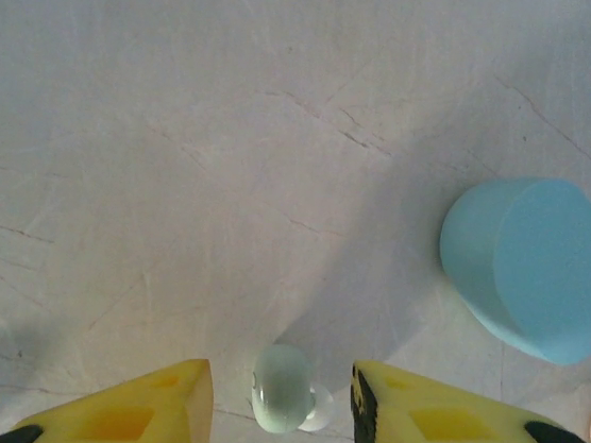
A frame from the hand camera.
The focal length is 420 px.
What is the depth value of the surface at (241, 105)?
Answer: 10.1 centimeters
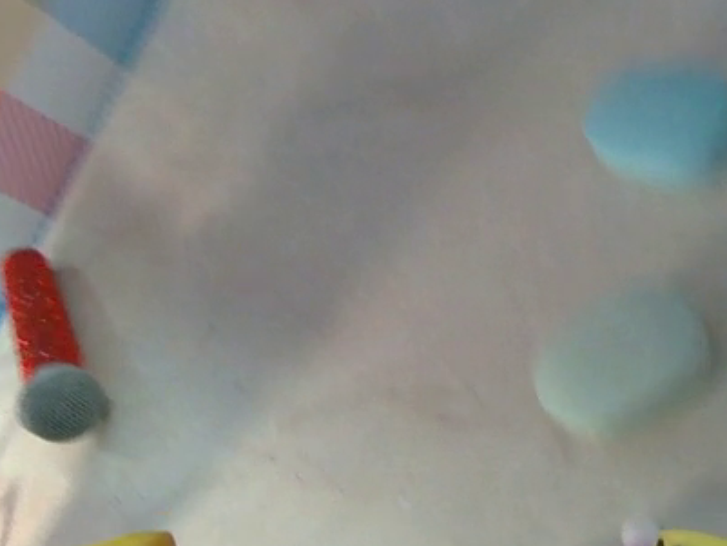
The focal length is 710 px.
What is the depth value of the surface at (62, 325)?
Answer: 53.3 centimeters
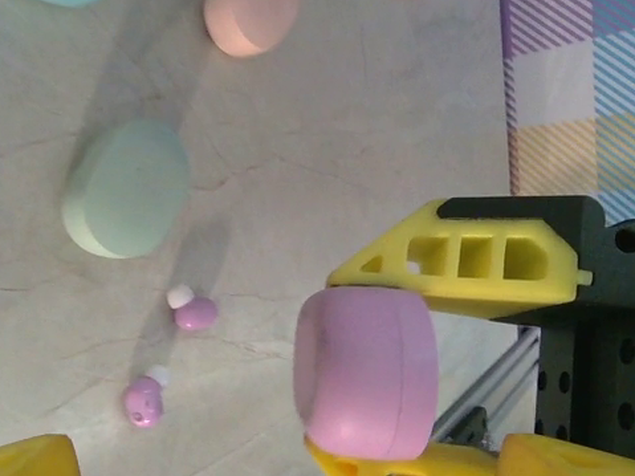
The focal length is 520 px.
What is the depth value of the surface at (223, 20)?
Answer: 25.2 centimeters
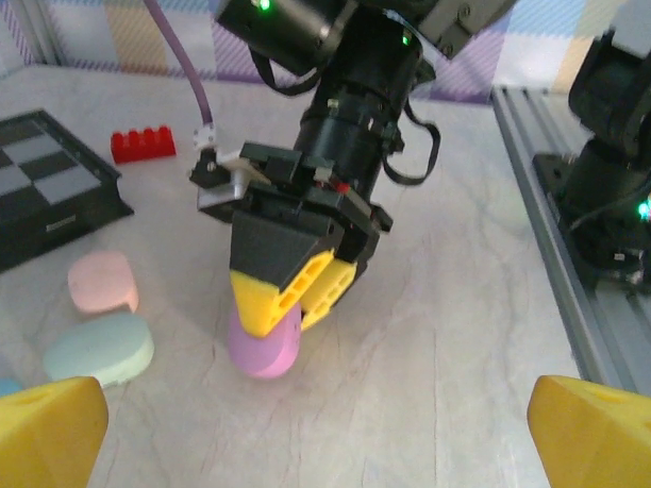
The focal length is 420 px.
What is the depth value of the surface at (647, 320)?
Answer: 30.6 centimeters
